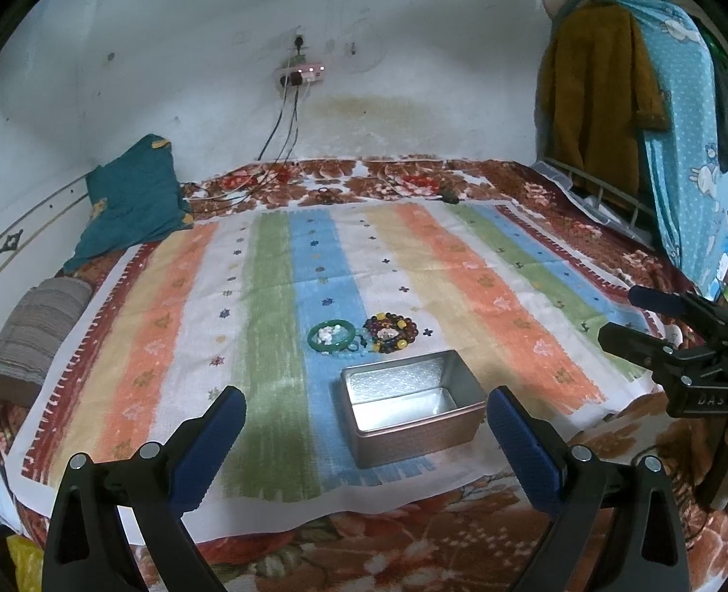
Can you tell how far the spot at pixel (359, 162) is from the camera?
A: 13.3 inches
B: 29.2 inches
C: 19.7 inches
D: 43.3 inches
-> D
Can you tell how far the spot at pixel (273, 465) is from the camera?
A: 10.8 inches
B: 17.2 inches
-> A
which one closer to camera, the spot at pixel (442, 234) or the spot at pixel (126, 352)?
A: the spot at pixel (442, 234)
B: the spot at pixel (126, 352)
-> B
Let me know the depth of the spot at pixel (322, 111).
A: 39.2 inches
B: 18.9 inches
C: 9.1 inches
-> A
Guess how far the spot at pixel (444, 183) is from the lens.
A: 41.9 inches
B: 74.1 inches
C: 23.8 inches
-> A
